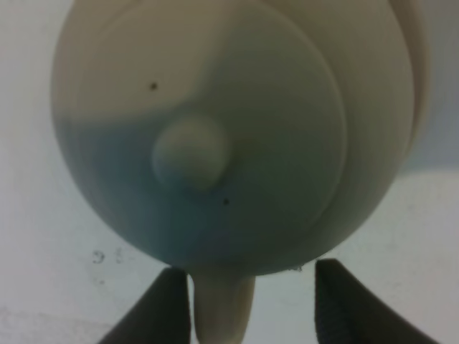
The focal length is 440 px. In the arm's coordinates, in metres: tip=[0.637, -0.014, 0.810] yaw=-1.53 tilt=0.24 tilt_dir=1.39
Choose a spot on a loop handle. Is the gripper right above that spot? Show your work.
Loop handle: at (222, 307)
Going straight down, the gripper lands at: (240, 281)
Error right in the picture ≈ -0.002 m
Error up in the picture ≈ 0.000 m
Picture right, in the arm's axes = (cos(yaw), sin(yaw)) = (cos(-1.53), sin(-1.53)) = (0.041, -0.999)
Picture up, in the arm's axes = (-sin(yaw), cos(yaw)) = (0.999, 0.041)
Move = error right · picture right + error up · picture up = -0.002 · (0.041, -0.999) + 0.000 · (0.999, 0.041) = (0.000, 0.002) m
New position = tip + move = (0.637, -0.014) + (0.000, 0.002) = (0.637, -0.012) m
Length of the move = √(0.000² + 0.002²) = 0.002 m
Lined up (within 0.02 m)? 0.002 < 0.02, so yes
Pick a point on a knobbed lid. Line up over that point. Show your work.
Knobbed lid: at (190, 155)
Going straight down, the gripper lands at: (240, 281)
Error right in the picture ≈ -0.006 m
Error up in the picture ≈ 0.043 m
Picture right, in the arm's axes = (cos(yaw), sin(yaw)) = (cos(-1.53), sin(-1.53)) = (0.041, -0.999)
Picture up, in the arm's axes = (-sin(yaw), cos(yaw)) = (0.999, 0.041)
Move = error right · picture right + error up · picture up = -0.006 · (0.041, -0.999) + 0.043 · (0.999, 0.041) = (0.043, 0.008) m
New position = tip + move = (0.637, -0.014) + (0.043, 0.008) = (0.680, -0.006) m
Length of the move = √(0.043² + 0.008²) = 0.044 m
Already lined up (within 0.02 m)? 0.044 ≥ 0.02, so no
